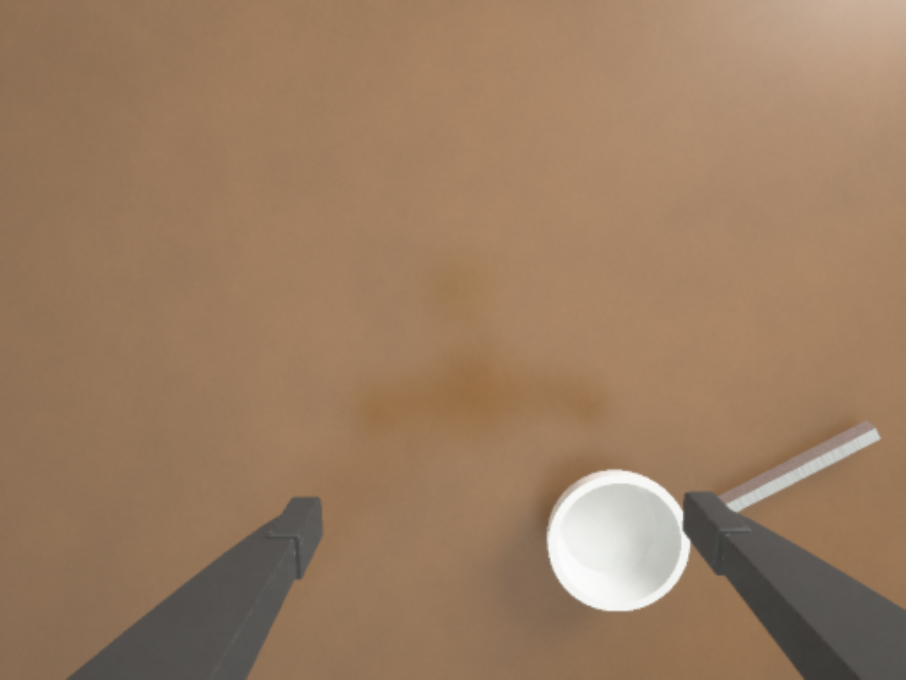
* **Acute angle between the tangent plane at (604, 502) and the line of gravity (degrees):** 90
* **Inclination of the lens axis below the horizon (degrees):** 85
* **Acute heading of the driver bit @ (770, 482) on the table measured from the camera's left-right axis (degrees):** 28
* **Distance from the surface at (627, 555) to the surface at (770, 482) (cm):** 6
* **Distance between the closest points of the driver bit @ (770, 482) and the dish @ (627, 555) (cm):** 1
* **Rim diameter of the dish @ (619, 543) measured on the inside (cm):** 5
